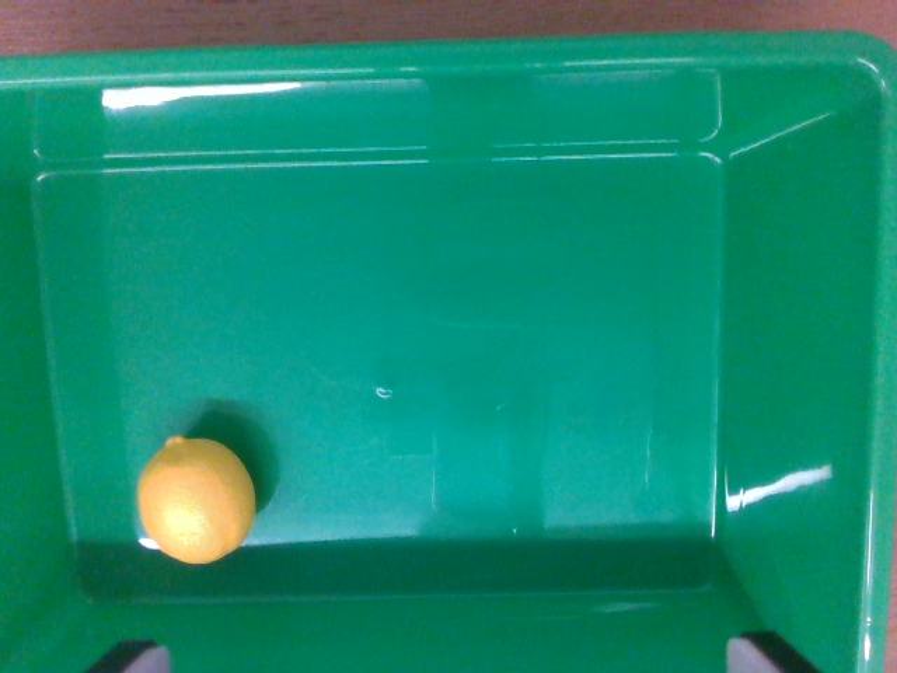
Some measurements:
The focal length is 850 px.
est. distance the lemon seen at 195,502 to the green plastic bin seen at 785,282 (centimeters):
28.3
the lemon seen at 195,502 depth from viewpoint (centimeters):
40.3
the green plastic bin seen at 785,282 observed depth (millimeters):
369
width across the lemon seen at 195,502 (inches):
2.2
